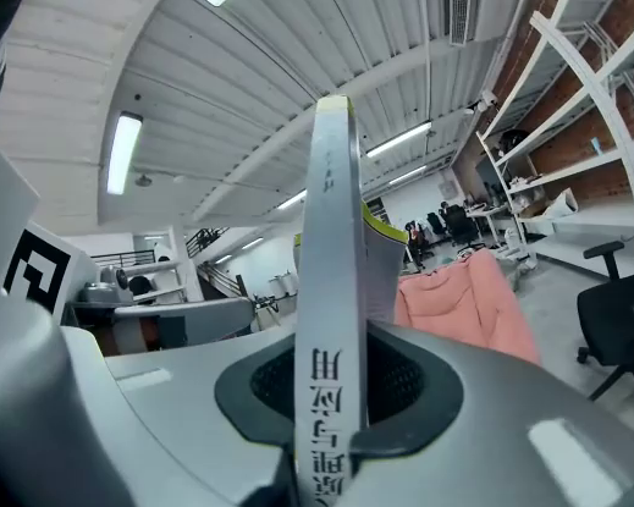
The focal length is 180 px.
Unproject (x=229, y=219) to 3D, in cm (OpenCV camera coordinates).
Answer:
(-225.7, -82.9, 451.4)

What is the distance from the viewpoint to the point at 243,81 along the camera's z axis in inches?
51.57

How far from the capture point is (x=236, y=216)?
15.269 ft

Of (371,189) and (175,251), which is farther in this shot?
(371,189)

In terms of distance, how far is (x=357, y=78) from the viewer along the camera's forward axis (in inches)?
59.41

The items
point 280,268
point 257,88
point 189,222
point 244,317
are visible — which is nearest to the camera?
point 244,317

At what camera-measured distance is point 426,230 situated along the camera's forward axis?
15.951 feet

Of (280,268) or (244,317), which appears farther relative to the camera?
(280,268)

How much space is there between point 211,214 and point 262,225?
1.40 m

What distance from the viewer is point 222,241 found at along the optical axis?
17.635ft

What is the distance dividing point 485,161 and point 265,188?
439.0 cm

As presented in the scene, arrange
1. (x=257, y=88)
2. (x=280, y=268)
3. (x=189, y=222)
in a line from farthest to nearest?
(x=280, y=268), (x=189, y=222), (x=257, y=88)

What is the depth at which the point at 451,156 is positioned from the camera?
12.991 ft

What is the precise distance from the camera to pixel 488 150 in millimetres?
1707

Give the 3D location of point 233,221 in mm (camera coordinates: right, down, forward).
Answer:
(-2163, -783, 4611)

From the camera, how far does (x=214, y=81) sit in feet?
3.92

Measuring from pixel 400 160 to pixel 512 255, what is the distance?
366.8 centimetres

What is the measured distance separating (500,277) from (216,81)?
251.9cm

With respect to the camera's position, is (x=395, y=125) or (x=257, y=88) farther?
(x=395, y=125)

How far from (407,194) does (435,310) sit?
502.4cm

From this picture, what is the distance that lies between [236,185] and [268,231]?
8.177 ft

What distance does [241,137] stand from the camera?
6.886 ft

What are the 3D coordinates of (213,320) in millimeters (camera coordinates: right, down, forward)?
(-76, 50, 127)
